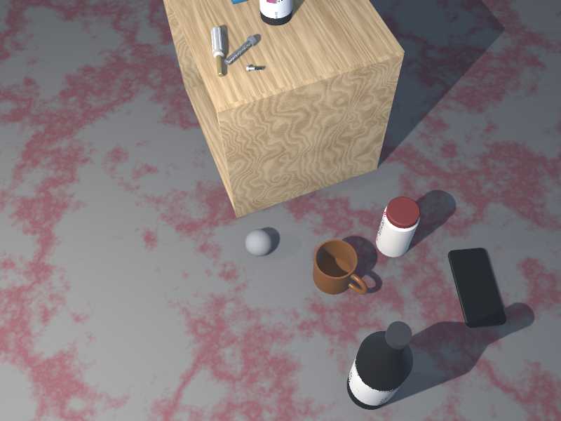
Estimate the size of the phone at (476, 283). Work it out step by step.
True span: about 14.7 cm
Edges: (467, 249), (487, 326)
Span in pixels = sqrt((487 - 467)^2 + (326 - 249)^2) = 80 px
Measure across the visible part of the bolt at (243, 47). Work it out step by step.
True span: about 6.3 cm
Edges: (227, 64), (254, 37)
Span in pixels = sqrt((254 - 227)^2 + (64 - 37)^2) = 38 px
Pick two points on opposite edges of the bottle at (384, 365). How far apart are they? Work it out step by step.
True span: about 7.2 cm
Edges: (357, 355), (408, 375)
Span in pixels = sqrt((408 - 357)^2 + (375 - 355)^2) = 55 px
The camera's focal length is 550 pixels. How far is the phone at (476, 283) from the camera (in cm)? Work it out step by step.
Depth = focal length * true span / span in pixels = 550 * 14.7 / 80 = 101.1 cm
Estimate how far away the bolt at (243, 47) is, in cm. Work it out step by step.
Depth = focal length * true span / span in pixels = 550 * 6.3 / 38 = 91.2 cm
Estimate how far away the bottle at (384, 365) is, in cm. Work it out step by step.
Depth = focal length * true span / span in pixels = 550 * 7.2 / 55 = 72.0 cm
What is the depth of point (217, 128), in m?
1.190
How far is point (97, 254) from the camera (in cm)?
105.8
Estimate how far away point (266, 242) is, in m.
1.013
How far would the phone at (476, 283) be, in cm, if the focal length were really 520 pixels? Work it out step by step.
Depth = focal length * true span / span in pixels = 520 * 14.7 / 80 = 95.5 cm
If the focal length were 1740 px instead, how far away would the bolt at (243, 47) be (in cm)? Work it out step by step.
Depth = focal length * true span / span in pixels = 1740 * 6.3 / 38 = 288.5 cm
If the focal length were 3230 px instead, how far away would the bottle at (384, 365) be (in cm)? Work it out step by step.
Depth = focal length * true span / span in pixels = 3230 * 7.2 / 55 = 422.8 cm
